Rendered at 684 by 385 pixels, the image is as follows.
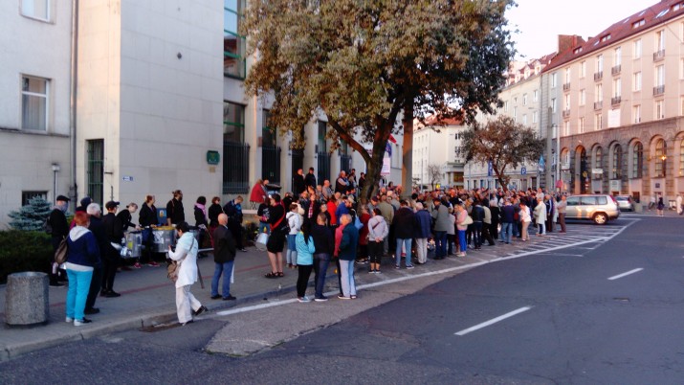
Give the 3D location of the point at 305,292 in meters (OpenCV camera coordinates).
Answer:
(-0.73, 2.02, 11.58)

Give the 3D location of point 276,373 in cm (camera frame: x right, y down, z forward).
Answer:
(-72, 202, 638)

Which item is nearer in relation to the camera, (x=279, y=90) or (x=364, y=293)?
(x=364, y=293)

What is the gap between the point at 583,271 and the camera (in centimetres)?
1416

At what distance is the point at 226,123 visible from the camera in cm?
2211

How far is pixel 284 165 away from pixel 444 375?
1891 centimetres

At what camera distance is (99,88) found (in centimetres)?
1755

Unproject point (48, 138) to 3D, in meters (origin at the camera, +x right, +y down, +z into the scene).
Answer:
(-8.95, -1.65, 17.45)

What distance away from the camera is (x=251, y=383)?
604 cm

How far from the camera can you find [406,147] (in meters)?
19.6

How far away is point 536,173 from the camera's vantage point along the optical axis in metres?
70.7

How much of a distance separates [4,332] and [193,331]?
254cm

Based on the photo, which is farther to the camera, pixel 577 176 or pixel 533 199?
pixel 577 176

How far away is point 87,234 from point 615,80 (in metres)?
60.8

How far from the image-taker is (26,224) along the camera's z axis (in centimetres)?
1557

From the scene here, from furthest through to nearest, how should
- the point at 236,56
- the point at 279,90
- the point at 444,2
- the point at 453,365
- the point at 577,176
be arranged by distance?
the point at 577,176, the point at 236,56, the point at 279,90, the point at 444,2, the point at 453,365

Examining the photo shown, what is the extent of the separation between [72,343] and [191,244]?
2.21 meters

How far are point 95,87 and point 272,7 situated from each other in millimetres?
6143

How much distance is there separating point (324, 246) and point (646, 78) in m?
54.2

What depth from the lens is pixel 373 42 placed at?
14.2 meters

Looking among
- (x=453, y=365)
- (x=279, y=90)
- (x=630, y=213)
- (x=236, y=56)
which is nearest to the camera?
(x=453, y=365)

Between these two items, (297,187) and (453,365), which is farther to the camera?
(297,187)

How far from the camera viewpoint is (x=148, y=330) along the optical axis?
8.66 meters
